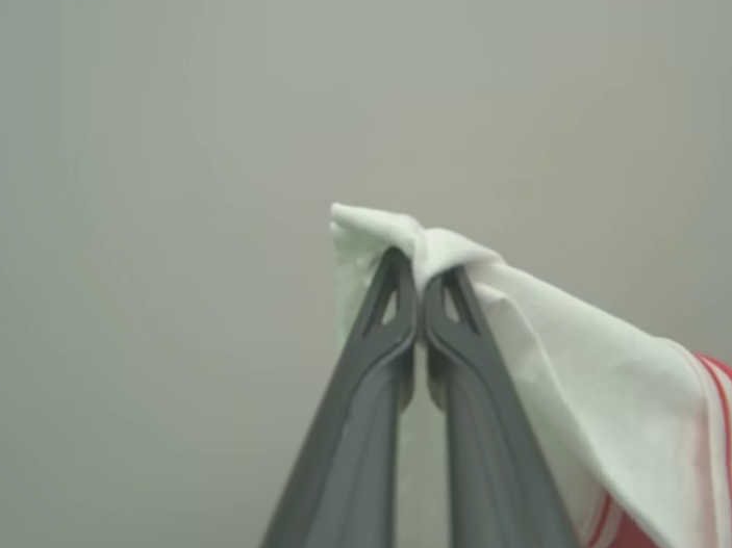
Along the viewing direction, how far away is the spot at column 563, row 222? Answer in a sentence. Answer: It's about 46.3 centimeters away.
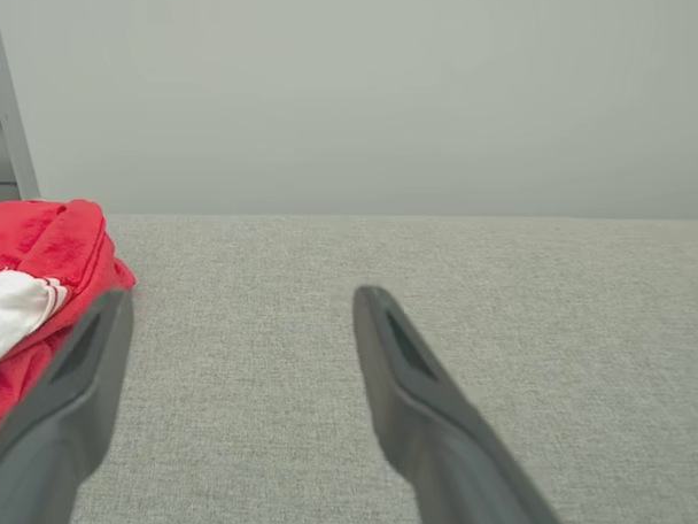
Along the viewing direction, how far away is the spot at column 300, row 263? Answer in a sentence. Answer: It's about 39.5 centimeters away.
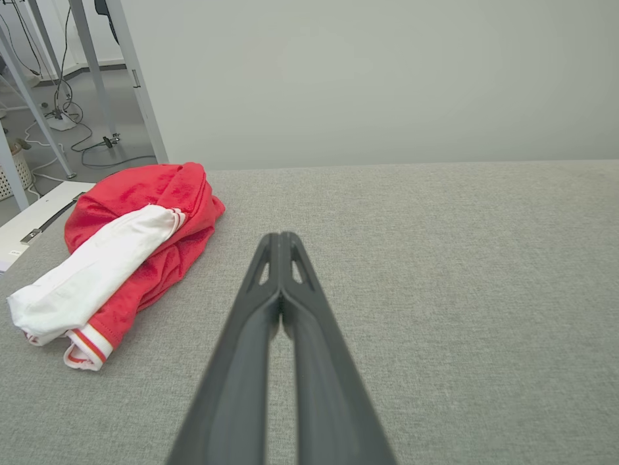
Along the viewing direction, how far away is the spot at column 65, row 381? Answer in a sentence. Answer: It's about 21.7 centimeters away.
